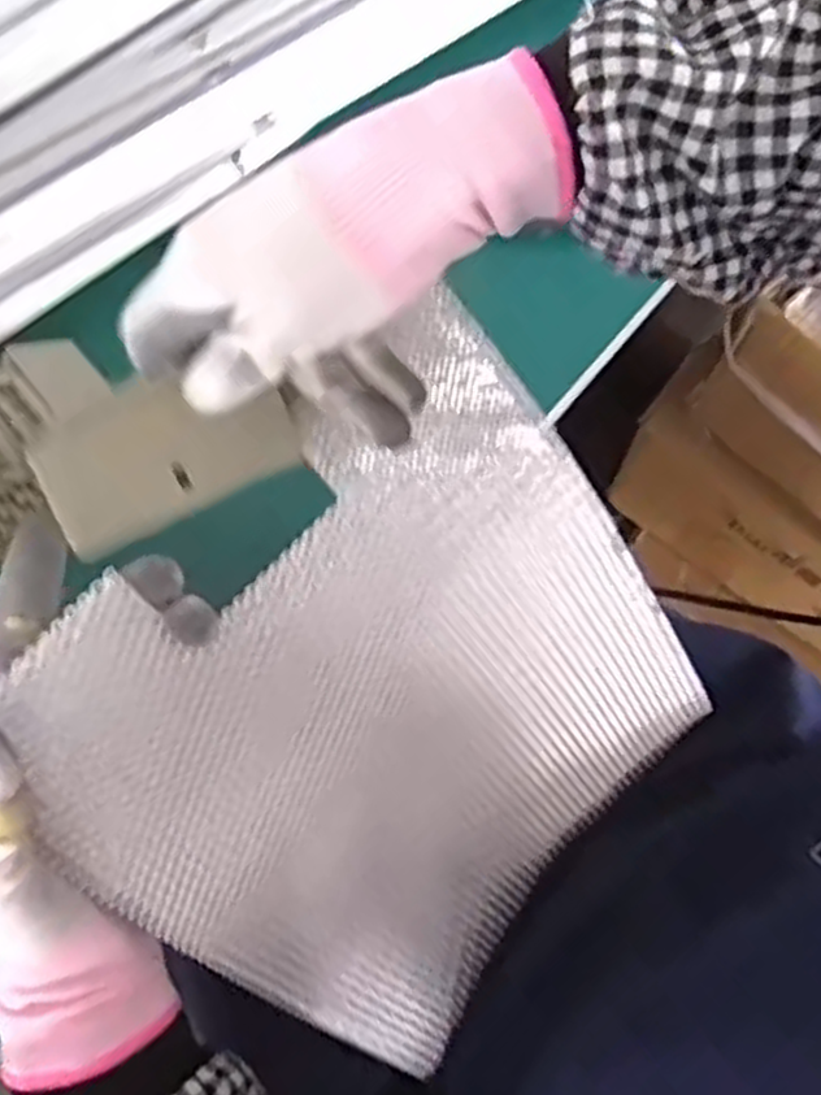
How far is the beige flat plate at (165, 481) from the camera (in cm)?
34.2
